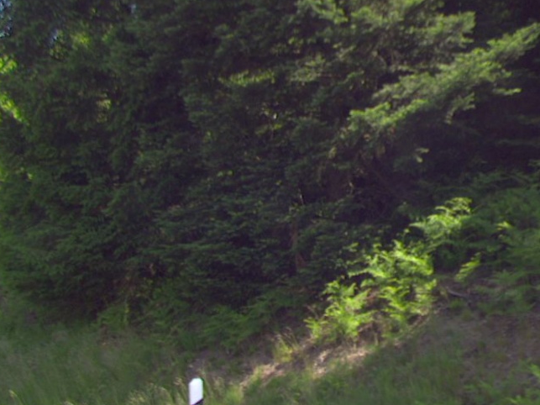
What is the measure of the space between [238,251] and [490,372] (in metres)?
4.69

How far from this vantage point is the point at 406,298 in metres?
11.1

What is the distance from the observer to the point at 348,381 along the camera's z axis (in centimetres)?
990

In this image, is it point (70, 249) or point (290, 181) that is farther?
point (70, 249)

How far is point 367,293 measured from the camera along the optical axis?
11202 mm

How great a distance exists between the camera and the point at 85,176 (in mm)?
16159

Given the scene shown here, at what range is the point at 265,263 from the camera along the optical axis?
12.3m

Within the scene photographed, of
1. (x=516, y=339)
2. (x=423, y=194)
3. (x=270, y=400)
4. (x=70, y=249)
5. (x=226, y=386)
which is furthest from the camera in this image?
(x=70, y=249)

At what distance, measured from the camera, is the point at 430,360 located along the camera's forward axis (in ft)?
31.1

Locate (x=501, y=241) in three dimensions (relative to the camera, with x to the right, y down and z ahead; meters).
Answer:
(3.17, 0.51, 11.26)

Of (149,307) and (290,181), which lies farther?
(149,307)

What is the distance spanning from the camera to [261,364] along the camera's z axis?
461 inches

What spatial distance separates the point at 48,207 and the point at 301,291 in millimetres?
5634

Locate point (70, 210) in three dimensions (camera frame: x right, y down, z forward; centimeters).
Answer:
(-371, 18, 1627)

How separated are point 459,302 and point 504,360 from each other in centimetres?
142

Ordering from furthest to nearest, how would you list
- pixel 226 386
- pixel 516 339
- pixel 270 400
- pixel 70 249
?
1. pixel 70 249
2. pixel 226 386
3. pixel 270 400
4. pixel 516 339

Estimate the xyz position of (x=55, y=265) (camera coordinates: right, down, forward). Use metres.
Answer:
(-3.73, 1.10, 15.05)

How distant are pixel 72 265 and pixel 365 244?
617 cm

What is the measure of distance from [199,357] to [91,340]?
2.92 meters

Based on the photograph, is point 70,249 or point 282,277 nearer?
point 282,277

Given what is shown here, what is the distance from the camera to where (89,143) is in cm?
1623

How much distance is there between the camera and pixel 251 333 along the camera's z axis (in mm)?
12203

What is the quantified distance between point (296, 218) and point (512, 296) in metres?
3.66
